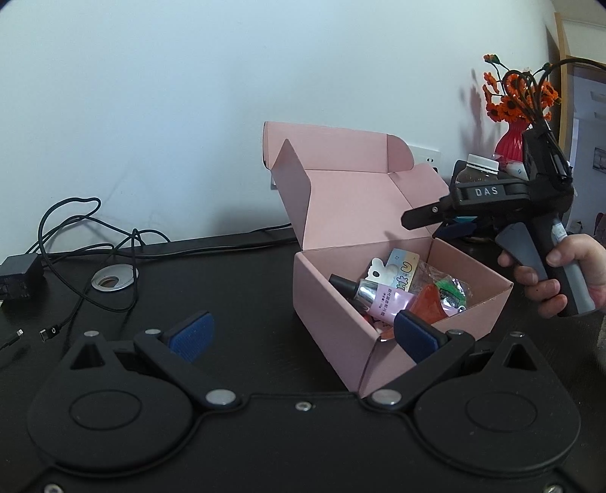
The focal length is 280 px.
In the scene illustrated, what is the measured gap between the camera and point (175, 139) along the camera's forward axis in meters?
0.339

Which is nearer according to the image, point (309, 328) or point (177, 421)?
point (177, 421)

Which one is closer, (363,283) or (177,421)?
(177,421)

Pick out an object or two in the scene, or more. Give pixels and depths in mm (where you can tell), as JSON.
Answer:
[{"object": "green packet", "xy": [451, 288], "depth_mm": 243}, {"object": "silver-pink tube", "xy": [375, 300], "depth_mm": 222}, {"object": "adapter", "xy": [19, 273]}, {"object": "metal ring", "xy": [112, 281]}, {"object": "pink cardboard box", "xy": [333, 303], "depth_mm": 180}, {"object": "flower-shaped card", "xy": [398, 271], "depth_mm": 264}]

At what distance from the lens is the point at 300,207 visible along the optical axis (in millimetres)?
230

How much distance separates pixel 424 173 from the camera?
330 mm

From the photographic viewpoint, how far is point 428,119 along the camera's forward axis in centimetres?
55.1

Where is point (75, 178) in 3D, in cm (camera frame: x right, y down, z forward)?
(-30.8, -9.4, 28.1)

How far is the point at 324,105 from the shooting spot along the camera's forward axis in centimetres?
42.6

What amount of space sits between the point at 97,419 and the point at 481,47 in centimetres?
99.5

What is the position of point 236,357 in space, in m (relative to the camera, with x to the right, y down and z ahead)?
(-0.050, 0.082, 0.196)

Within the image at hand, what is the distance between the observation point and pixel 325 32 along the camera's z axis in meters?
0.375

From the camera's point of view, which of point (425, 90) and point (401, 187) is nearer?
point (401, 187)

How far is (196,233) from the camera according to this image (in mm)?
400

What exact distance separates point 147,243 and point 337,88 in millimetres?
389

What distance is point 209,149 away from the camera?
0.368 m

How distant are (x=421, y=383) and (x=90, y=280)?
319 mm

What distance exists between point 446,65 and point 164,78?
61.8cm
